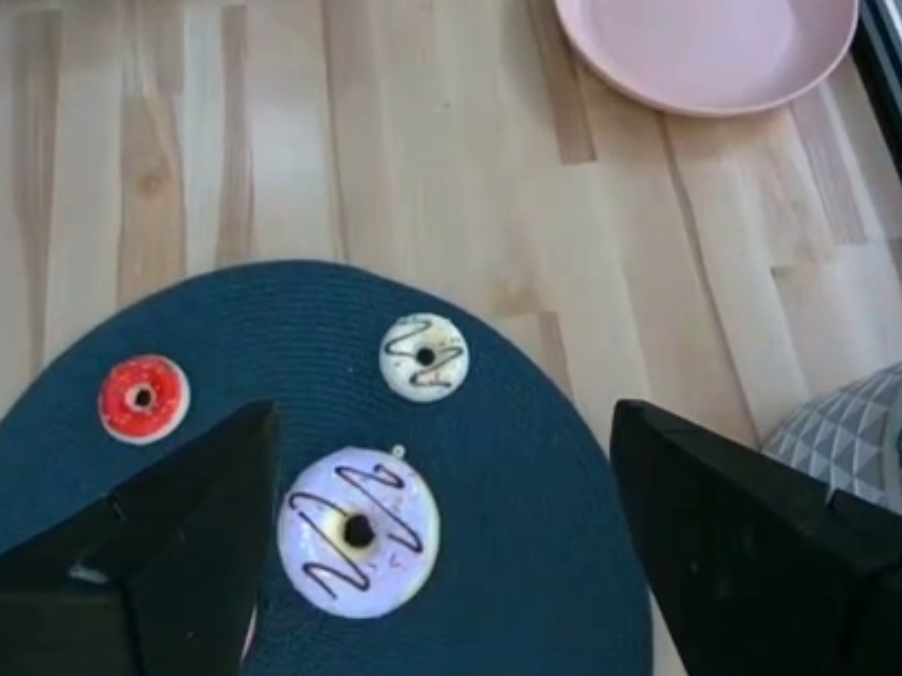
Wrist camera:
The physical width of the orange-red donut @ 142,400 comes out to 5 cm.
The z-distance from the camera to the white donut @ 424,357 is 41 cm.
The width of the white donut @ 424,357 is 5 cm.
